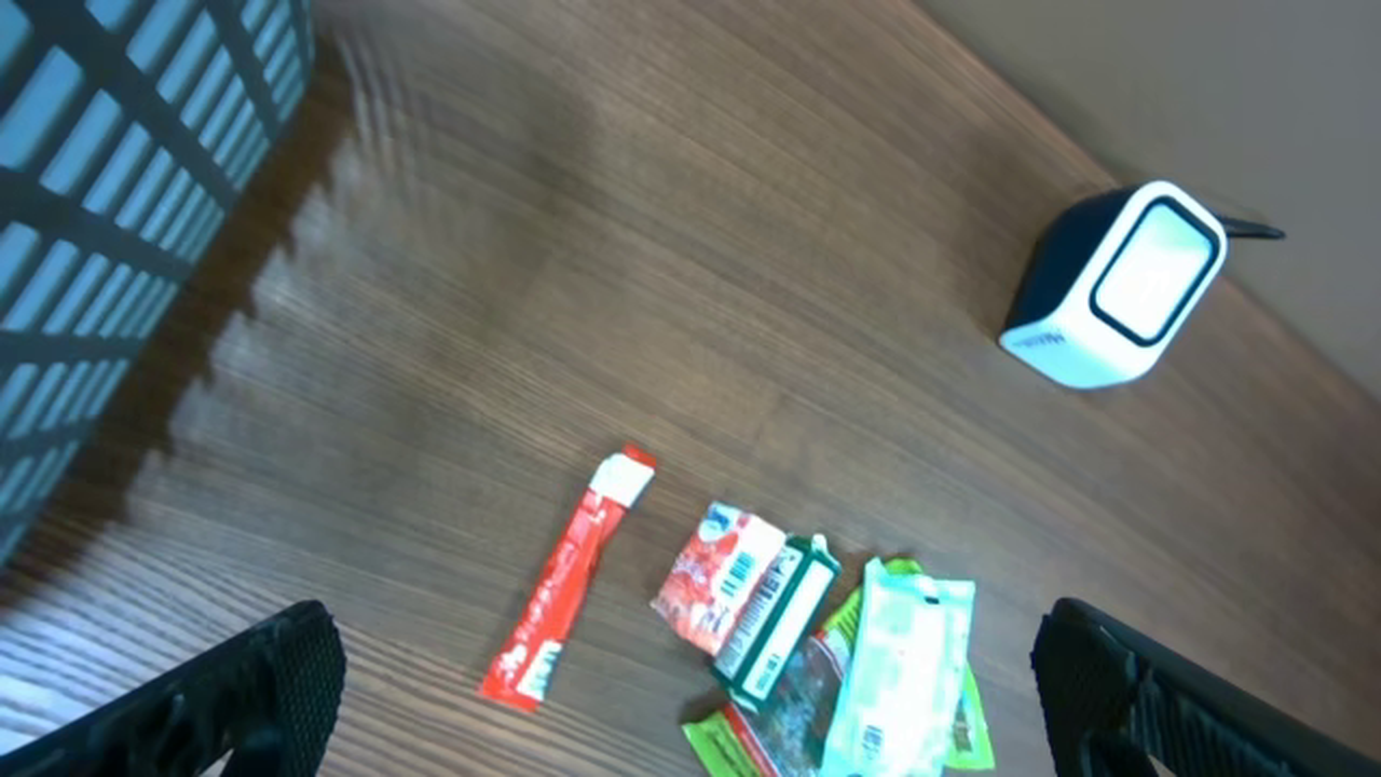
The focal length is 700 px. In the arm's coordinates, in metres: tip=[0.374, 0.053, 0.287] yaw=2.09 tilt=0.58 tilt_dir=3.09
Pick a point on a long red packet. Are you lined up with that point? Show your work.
Long red packet: pixel (521, 670)
Where the gripper would land: (503, 464)
Offset right in the image ≈ 0.010 m
Offset up in the image ≈ -0.110 m
Image right, in the arm's axes = (cos(yaw), sin(yaw)) = (cos(2.09), sin(2.09)) = (-0.496, 0.868)
Image up, in the arm's axes = (-sin(yaw), cos(yaw)) = (-0.868, -0.496)
Move = offset right · image right + offset up · image up = 0.010 · (-0.496, 0.868) + (-0.110) · (-0.868, -0.496) = (0.091, 0.063) m
New position = tip + move = (0.374, 0.053) + (0.091, 0.063) = (0.465, 0.116) m
Distance to move = √(0.091² + 0.063²) = 0.111 m
Lined up (within 0.02 m)? 0.111 ≥ 0.02, so no
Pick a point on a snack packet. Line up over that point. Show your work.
Snack packet: pixel (736, 542)
Where the gripper would land: (503, 464)
Offset right in the image ≈ 0.116 m
Offset up in the image ≈ -0.040 m
Image right, in the arm's axes = (cos(yaw), sin(yaw)) = (cos(2.09), sin(2.09)) = (-0.496, 0.868)
Image up, in the arm's axes = (-sin(yaw), cos(yaw)) = (-0.868, -0.496)
Move = offset right · image right + offset up · image up = 0.116 · (-0.496, 0.868) + (-0.040) · (-0.868, -0.496) = (-0.023, 0.121) m
New position = tip + move = (0.374, 0.053) + (-0.023, 0.121) = (0.351, 0.174) m
Distance to move = √((-0.023)² + 0.121²) = 0.123 m
Lined up before the move (within 0.02 m)? 0.123 ≥ 0.02, so no
